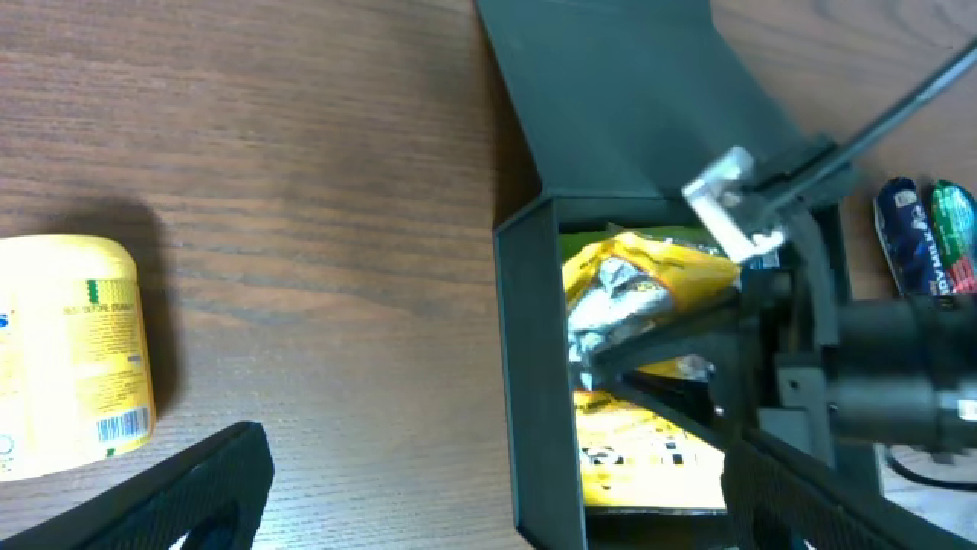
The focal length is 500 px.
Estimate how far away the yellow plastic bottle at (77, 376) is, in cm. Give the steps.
True size ≈ 9.2 cm
Edges: (77, 236), (77, 465)
Size in pixels = 465 − 236 = 229 px
Distance from the camera = focal length × true size / size in pixels = 500 × 9.2 / 229 = 20.1 cm
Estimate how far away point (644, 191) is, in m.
0.26
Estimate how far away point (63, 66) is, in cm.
25.2
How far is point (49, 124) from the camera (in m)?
0.25
